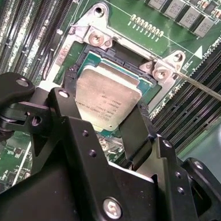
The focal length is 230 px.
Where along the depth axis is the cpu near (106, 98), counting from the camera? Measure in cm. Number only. 14.7
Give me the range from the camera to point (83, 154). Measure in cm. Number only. 7.6
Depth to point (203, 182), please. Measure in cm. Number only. 11.0
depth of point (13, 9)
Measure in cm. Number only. 11.8
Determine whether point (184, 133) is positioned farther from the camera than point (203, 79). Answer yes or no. Yes
